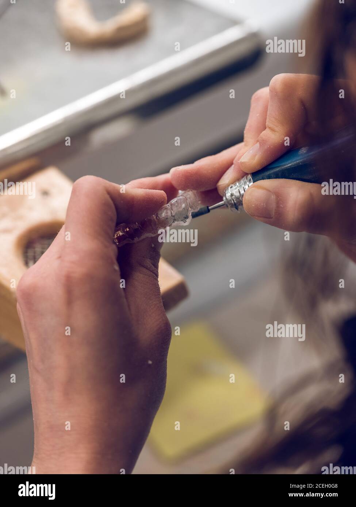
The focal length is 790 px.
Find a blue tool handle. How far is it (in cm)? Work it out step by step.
Position in the image: (305, 161)
Edge pixels: (254, 182), (354, 141)
Apparent size = √((354 - 254)² + (182 - 141)²) = 108 px
Actual size ≈ 5.5 cm
Depth = focal length · actual size / apparent size = 790 · 5.5 / 108 = 40.2 cm
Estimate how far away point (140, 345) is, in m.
0.378
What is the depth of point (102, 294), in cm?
36.3
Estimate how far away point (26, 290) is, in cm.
37.0
